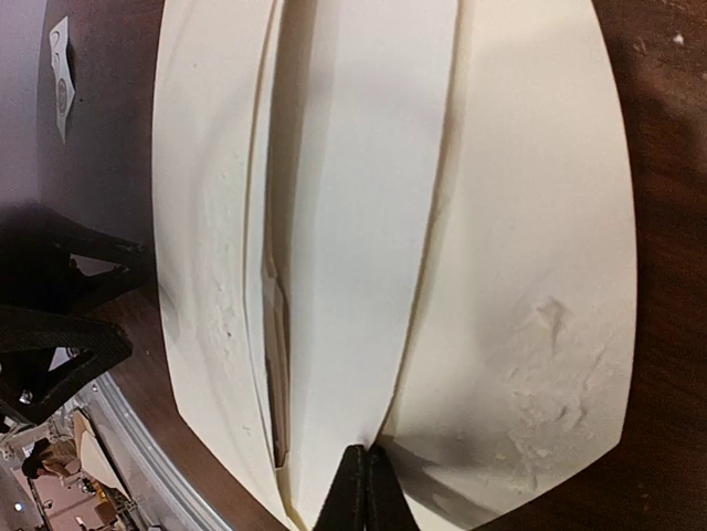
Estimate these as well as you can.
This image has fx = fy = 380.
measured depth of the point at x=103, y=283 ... 15.1 cm
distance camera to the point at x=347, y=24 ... 6.6 cm
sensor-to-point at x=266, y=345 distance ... 10.6 cm
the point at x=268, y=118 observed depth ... 8.6 cm
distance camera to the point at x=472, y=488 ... 7.5 cm
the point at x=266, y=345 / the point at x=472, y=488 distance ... 6.8 cm
